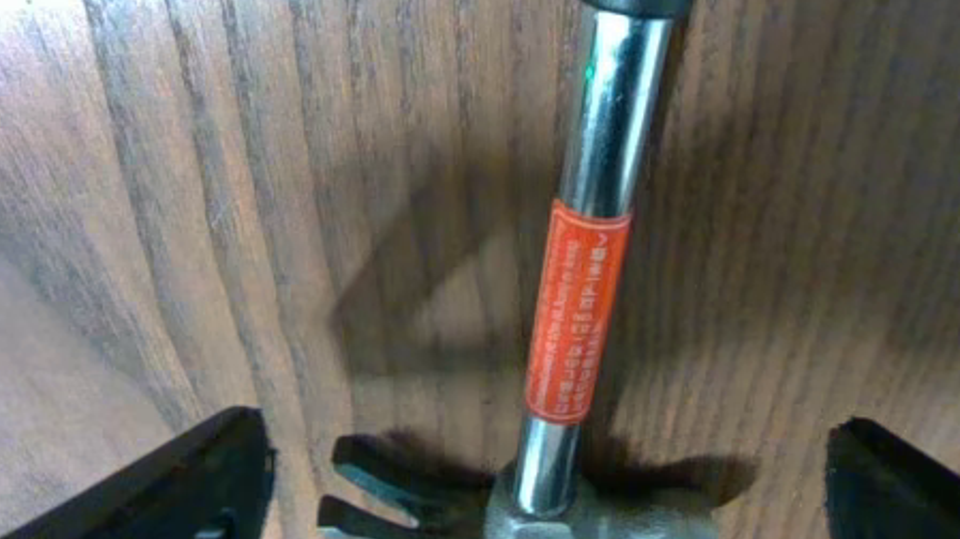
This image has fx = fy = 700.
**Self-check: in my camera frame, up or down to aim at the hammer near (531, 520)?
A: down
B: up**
A

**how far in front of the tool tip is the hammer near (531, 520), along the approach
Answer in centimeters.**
0.8 cm

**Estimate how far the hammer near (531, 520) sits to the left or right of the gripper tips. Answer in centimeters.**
Left 0.3 cm

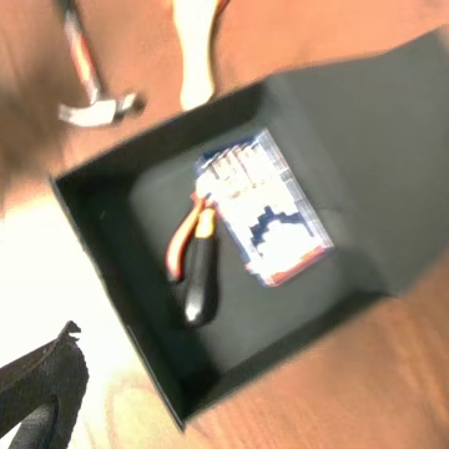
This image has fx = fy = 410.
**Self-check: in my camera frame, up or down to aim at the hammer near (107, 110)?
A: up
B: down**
A

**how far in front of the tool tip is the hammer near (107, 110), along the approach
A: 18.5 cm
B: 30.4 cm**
B

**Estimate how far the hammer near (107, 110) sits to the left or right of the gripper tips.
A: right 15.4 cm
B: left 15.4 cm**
B

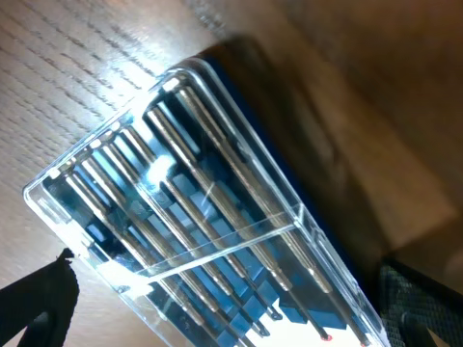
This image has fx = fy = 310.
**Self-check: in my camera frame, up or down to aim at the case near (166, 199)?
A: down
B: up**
B

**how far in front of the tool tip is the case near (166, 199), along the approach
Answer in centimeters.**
0.6 cm

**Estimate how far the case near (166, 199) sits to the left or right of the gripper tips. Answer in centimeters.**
Left 1.6 cm

